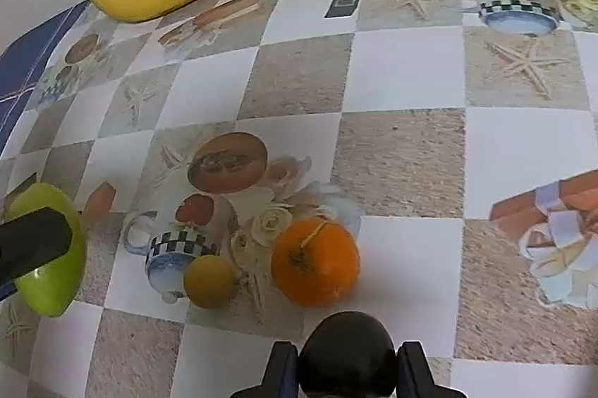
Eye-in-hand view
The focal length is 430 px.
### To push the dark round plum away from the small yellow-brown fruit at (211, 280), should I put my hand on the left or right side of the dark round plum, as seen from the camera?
left

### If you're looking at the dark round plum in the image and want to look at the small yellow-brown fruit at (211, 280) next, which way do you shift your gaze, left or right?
left

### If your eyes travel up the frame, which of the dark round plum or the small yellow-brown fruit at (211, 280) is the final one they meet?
the small yellow-brown fruit

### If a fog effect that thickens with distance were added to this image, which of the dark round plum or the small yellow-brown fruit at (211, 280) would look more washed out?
the small yellow-brown fruit

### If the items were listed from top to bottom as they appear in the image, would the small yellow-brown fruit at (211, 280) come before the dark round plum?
yes

